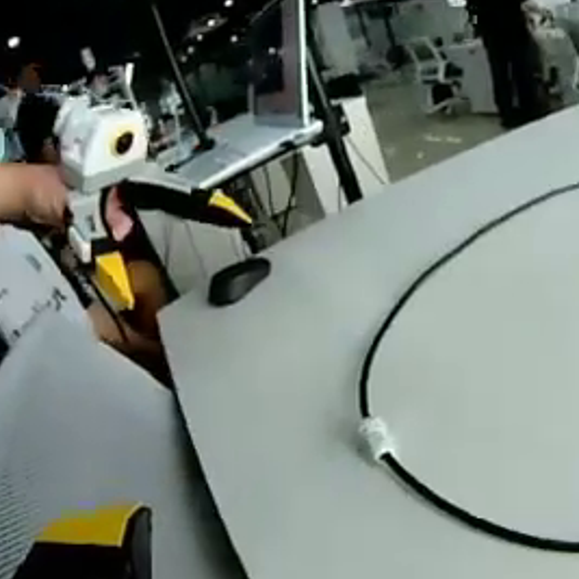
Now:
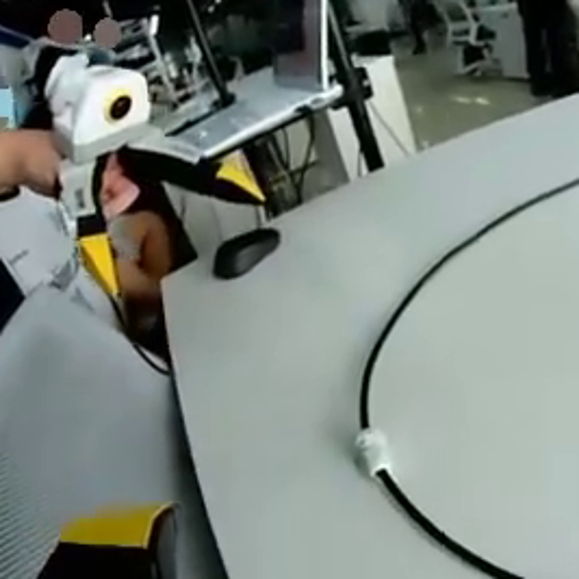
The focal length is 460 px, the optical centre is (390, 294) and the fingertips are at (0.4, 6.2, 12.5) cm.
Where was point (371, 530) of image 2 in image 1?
[378, 508]
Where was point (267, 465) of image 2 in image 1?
[274, 460]
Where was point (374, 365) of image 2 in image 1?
[370, 365]
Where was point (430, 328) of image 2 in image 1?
[421, 332]
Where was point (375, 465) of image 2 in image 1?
[378, 450]
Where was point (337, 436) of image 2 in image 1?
[339, 428]
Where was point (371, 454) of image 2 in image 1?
[374, 440]
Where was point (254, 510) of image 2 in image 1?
[264, 500]
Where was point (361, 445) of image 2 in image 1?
[363, 433]
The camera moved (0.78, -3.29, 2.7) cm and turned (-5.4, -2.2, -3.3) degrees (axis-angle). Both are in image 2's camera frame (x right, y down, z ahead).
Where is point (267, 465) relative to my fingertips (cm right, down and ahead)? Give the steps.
In image 1: (274, 460)
Lens distortion: large, but it has little effect on this depth
Without the rotation = (274, 460) rotated by (5.4, 2.2, 3.3) degrees = (288, 405)
Disparity in y = 405 - 465 = -60 px
Pixels from centre = 405 - 294 = 111 px
Depth = (focal length * move down - pixels from centre * move ahead) / disparity = (460 * (-3.29) - 111 * 2.7) / (-60) = (-1513.4 - 299.7) / (-60) = -1813.1 / (-60) = 30.2 cm
Right of the camera: about -8.7 cm
Down from the camera: about 12.1 cm
Offset = (right, down, depth) - fingertips = (-8.7, 12.1, 30.2) - (0.4, 6.2, 12.5) = (-9.1, 5.9, 17.7) cm
Between the fingers? no
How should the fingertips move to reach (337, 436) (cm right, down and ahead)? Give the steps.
In image 1: (339, 428)
Lens distortion: small
Without the rotation = (339, 428) rotated by (5.4, 2.2, 3.3) degrees = (352, 379)
Disparity in y = 379 - 436 = -57 px
Pixels from centre = 379 - 294 = 85 px
Depth = (focal length * move down - pixels from centre * move ahead) / disparity = (460 * (-3.29) - 85 * 2.7) / (-57) = (-1513.4 - 229.5) / (-57) = -1742.9 / (-57) = 30.6 cm
Right of the camera: about -3.7 cm
Down from the camera: about 9.8 cm
Offset = (right, down, depth) - fingertips = (-3.7, 9.8, 30.6) - (0.4, 6.2, 12.5) = (-4.1, 3.6, 18.1) cm
Between the fingers? no
